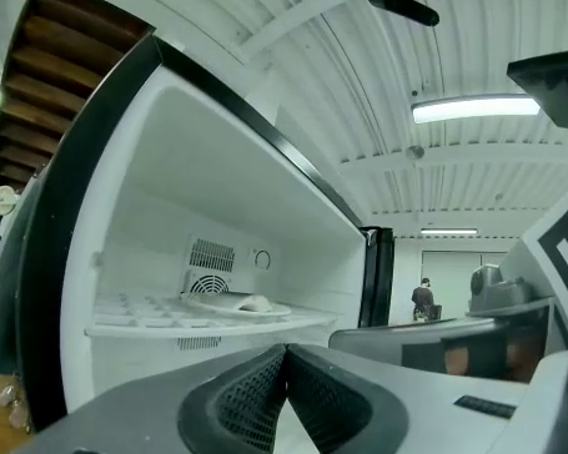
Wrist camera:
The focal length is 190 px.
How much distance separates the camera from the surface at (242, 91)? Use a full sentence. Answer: Along the camera's viewing axis, the surface at (242, 91) is 1756 millimetres out.
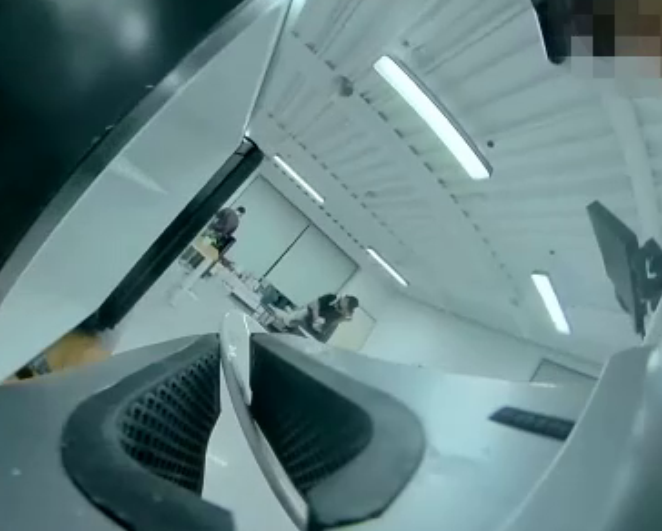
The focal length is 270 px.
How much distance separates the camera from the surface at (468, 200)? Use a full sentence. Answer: Along the camera's viewing axis, the surface at (468, 200) is 3347 millimetres out.
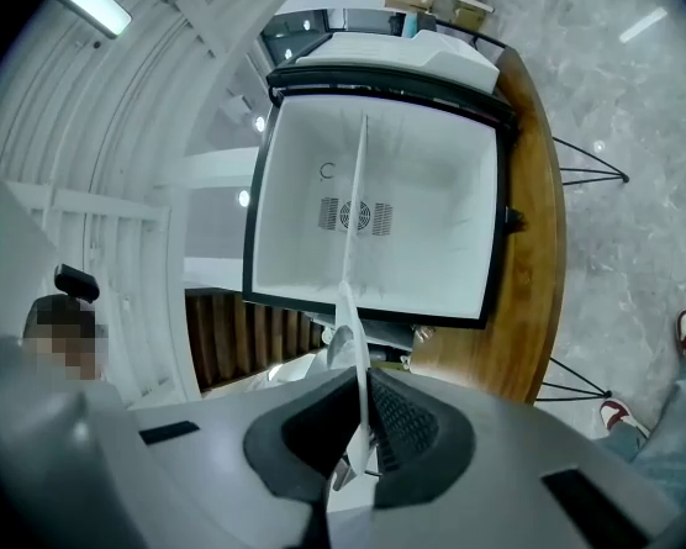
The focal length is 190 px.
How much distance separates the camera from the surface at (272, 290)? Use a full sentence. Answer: Along the camera's viewing axis, the surface at (272, 290) is 343 millimetres out.
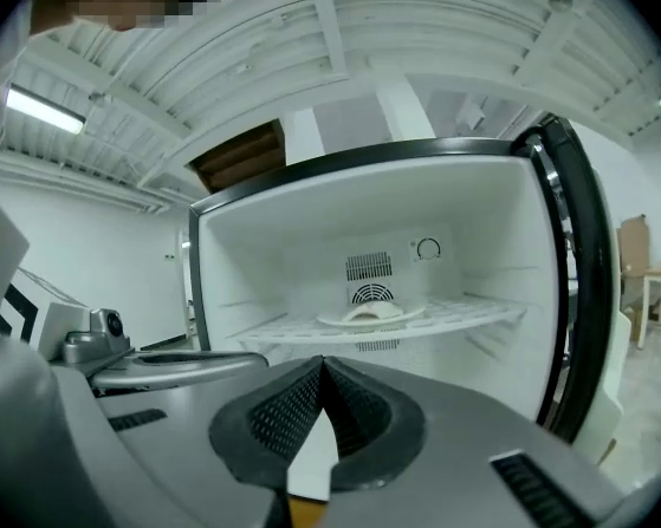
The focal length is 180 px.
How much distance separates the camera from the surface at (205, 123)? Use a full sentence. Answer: Along the camera's viewing axis, the surface at (205, 123) is 1491 millimetres out.
